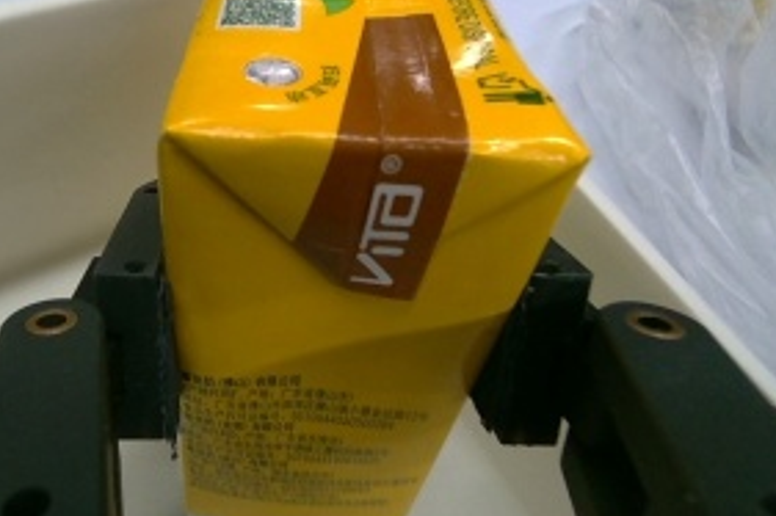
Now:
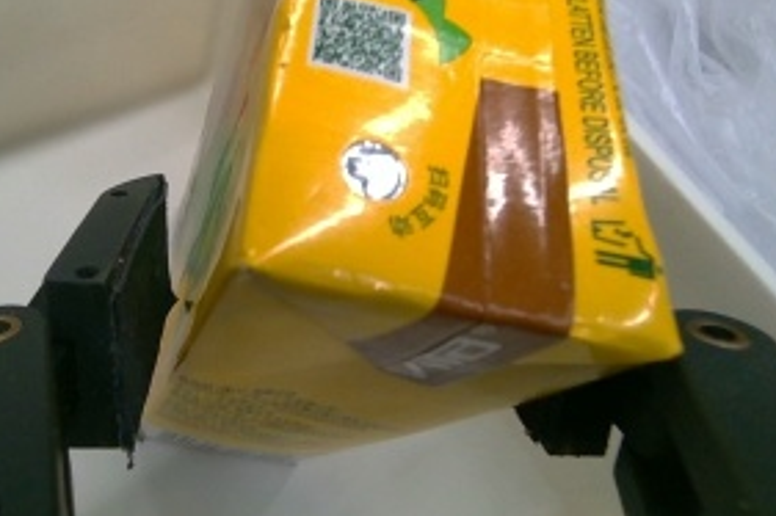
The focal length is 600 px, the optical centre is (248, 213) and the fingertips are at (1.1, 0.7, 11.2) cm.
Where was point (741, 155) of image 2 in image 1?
out of view
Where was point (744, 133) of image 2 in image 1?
out of view
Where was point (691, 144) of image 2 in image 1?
[727, 246]
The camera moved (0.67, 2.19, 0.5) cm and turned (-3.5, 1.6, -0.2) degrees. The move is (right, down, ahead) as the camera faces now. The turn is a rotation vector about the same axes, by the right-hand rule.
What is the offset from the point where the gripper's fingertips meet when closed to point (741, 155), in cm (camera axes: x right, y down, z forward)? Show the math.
Match in image 1: out of view, so can't triangulate
Depth ~ 19.5 cm
Right of the camera ~ 16.2 cm
Down from the camera ~ -1.9 cm
From the fingertips = (right, down, depth) - fingertips = (16.2, -1.9, 19.5) - (1.1, 0.7, 11.2) = (15.1, -2.6, 8.3) cm
Between the fingers? no
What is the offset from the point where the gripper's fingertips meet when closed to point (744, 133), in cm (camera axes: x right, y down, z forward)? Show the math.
Match in image 1: out of view, so can't triangulate
Depth ~ 19.3 cm
Right of the camera ~ 16.2 cm
Down from the camera ~ -2.6 cm
From the fingertips = (right, down, depth) - fingertips = (16.2, -2.6, 19.3) - (1.1, 0.7, 11.2) = (15.1, -3.3, 8.1) cm
Between the fingers? no
